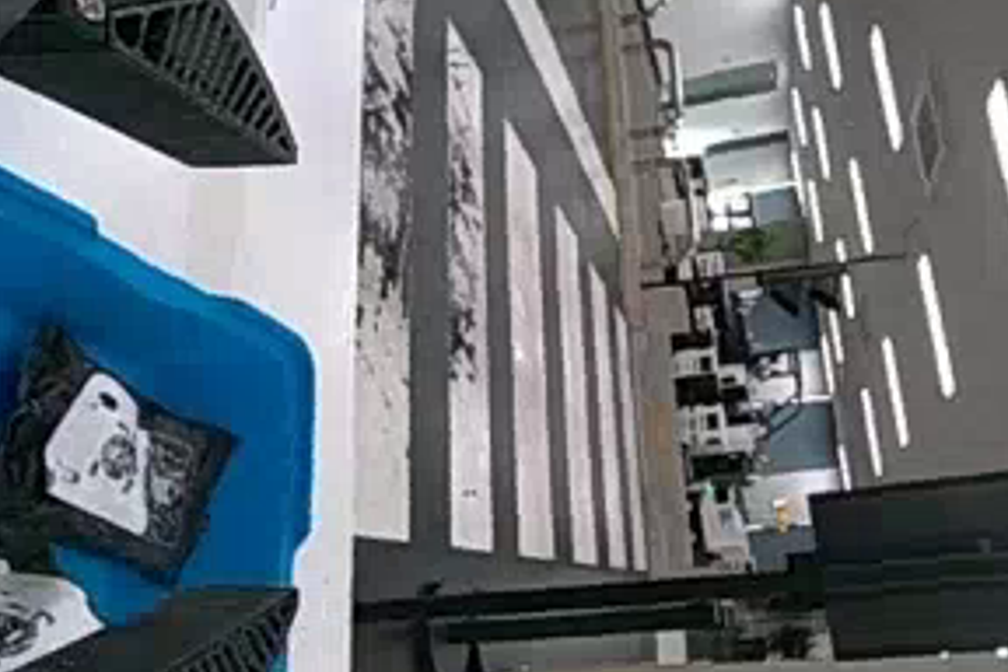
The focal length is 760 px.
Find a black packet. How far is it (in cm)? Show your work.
Pixel: (145, 460)
Endpoints: (4, 425), (206, 503)
Span in pixels = √((206 - 4)² + (503 - 425)²) = 217 px
Real span ≈ 11.0 cm
Depth = focal length × real span / span in pixels = 760 × 11.0 / 217 = 38.5 cm
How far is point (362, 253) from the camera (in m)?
2.27
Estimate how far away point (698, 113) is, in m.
8.34
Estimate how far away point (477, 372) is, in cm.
310.6
